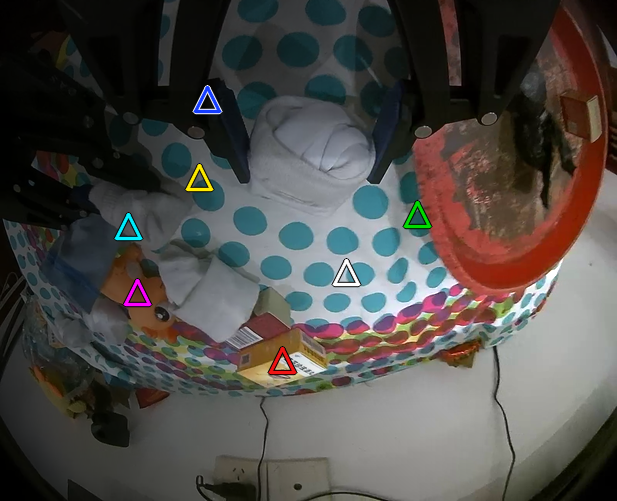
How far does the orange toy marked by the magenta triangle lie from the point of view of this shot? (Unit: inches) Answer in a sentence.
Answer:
The orange toy marked by the magenta triangle lies at roughly 5.8 inches from the camera.
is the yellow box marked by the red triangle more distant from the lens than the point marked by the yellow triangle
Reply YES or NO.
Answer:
YES
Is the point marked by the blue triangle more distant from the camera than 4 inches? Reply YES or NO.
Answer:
NO
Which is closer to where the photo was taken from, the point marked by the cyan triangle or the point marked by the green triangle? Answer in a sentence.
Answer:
Comparing the point marked by the cyan triangle with the point marked by the green triangle, the nearer to the camera is the point marked by the cyan triangle.
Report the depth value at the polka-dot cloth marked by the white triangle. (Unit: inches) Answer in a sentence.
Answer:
The distance between the lens and the polka-dot cloth marked by the white triangle is 7.6 inches.
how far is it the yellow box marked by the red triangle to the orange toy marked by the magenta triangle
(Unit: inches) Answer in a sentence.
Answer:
Measured point to point, the yellow box marked by the red triangle and the orange toy marked by the magenta triangle are 5.7 inches apart.
